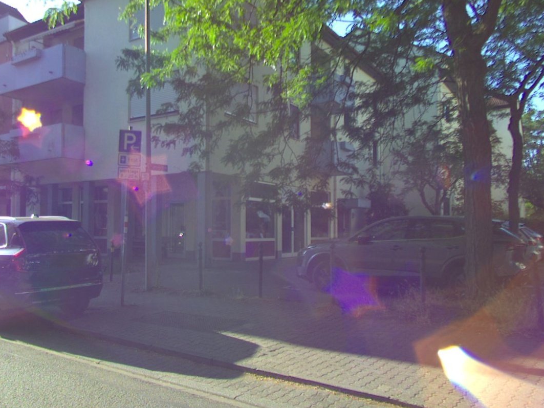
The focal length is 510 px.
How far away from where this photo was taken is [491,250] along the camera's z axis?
345 inches

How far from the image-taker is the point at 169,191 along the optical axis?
60.9 feet

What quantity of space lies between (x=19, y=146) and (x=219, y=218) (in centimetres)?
804

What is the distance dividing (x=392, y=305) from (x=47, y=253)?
239 inches

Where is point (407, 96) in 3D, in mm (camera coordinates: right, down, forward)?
(3717, -2945, 15345)

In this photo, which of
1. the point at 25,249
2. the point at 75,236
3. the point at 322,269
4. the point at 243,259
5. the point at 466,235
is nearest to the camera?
the point at 25,249

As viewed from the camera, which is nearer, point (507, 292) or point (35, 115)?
point (507, 292)

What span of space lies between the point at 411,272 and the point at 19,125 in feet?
47.4

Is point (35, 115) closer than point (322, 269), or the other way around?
point (322, 269)

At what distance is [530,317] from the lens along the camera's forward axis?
7765 mm

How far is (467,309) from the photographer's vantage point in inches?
333

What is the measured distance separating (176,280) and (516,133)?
41.9m

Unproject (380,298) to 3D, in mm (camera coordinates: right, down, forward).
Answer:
(2109, 1841, 10760)

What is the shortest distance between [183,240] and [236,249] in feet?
7.43

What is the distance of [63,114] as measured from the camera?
20389 millimetres

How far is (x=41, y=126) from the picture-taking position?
57.4 feet

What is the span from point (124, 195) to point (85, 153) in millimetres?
2467

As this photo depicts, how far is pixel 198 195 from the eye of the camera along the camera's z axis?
18.2 meters

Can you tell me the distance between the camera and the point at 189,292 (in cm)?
1074

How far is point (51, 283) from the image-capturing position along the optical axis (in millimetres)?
7477

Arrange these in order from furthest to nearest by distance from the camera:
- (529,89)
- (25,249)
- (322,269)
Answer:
1. (529,89)
2. (322,269)
3. (25,249)

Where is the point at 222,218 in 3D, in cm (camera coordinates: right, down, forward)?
(-177, 50, 1782)

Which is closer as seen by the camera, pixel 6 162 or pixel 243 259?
pixel 243 259
